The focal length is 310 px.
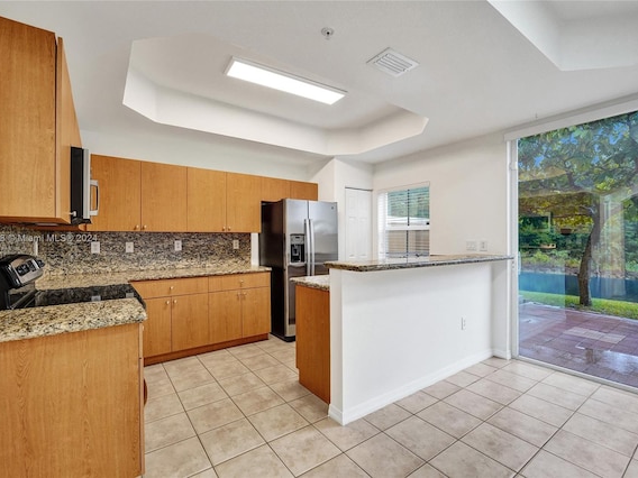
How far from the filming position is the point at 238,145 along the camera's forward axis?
383 cm

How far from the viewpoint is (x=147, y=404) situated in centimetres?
241

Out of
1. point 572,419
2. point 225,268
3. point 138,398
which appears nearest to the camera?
point 138,398

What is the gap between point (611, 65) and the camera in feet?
7.19

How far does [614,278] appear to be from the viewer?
9.24 feet

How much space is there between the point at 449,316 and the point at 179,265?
314 centimetres

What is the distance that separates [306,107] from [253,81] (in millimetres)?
823

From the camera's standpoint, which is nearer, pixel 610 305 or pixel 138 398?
pixel 138 398

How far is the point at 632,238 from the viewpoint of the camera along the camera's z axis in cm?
270

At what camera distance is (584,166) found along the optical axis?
298cm

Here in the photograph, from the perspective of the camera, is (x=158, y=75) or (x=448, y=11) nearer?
(x=448, y=11)

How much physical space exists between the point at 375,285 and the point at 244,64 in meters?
2.11

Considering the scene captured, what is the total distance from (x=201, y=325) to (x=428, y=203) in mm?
3182

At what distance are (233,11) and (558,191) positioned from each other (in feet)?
10.8

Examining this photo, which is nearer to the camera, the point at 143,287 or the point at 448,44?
the point at 448,44

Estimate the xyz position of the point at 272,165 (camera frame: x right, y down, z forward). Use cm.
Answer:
(-70, -109, 461)

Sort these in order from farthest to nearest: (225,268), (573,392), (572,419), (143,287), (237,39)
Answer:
1. (225,268)
2. (143,287)
3. (573,392)
4. (572,419)
5. (237,39)

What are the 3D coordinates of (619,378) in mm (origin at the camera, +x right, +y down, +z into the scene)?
(2605, 1215, 2759)

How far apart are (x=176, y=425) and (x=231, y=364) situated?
1069mm

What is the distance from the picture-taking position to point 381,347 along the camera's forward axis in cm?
241

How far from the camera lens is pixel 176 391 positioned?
262 centimetres

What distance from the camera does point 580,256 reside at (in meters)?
3.01

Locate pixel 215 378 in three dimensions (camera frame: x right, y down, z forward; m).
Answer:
(-0.96, 1.29, 2.85)
